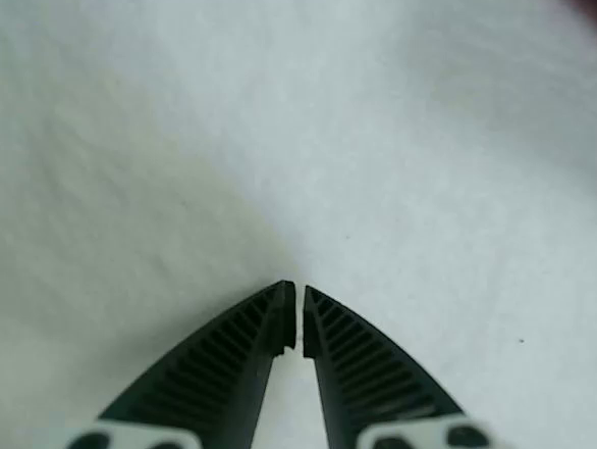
**distance camera pixel 522,297
Use a full sentence.**
Pixel 522,297 sits 5.4 inches from the camera.

**If I'm looking through this camera, how far away is pixel 372,364? Use a full sentence.**
Pixel 372,364 appears at a camera distance of 3.7 inches.

**Quick one: depth of pixel 179,416? Use a full sentence.**
From where the picture was taken, pixel 179,416 is about 3.3 inches away.

**Estimate the distance that separates pixel 487,313 and pixel 86,11. Use a full sentence.**
Between pixel 487,313 and pixel 86,11, the distance is 5.4 inches.

